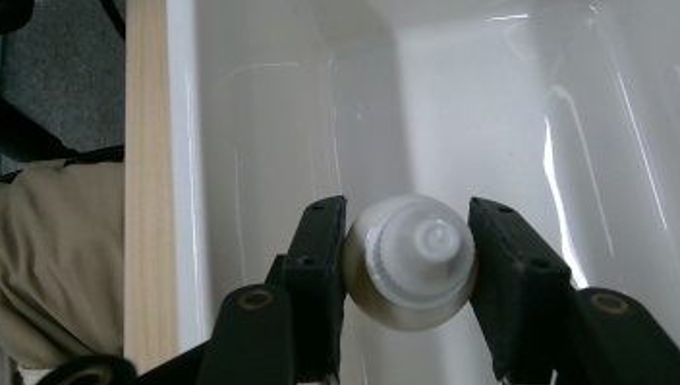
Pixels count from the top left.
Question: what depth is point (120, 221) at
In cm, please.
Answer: Roughly 32.1 cm.

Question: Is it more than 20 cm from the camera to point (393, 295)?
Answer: no

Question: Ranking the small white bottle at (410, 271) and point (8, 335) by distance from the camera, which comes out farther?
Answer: Point (8, 335) is the more distant one.

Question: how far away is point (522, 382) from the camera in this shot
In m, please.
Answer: 0.074 m or so.

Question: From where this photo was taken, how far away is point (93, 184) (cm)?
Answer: Maybe 33.9 cm.

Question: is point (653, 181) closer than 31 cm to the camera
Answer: yes

